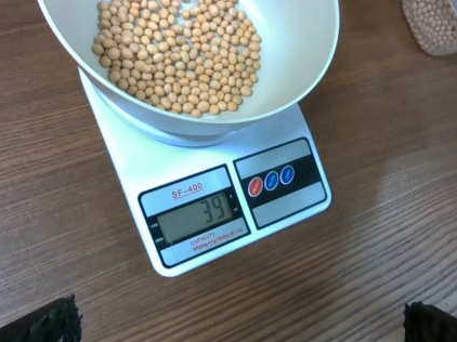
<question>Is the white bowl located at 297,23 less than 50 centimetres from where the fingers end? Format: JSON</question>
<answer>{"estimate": true}</answer>
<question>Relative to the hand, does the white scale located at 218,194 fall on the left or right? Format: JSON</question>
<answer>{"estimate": "left"}</answer>
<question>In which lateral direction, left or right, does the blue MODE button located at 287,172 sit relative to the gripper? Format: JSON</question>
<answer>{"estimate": "right"}</answer>
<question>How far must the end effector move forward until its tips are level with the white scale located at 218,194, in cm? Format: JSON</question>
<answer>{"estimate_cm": 16.0}</answer>
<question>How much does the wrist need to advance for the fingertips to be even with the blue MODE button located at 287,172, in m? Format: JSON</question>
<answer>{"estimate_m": 0.186}</answer>
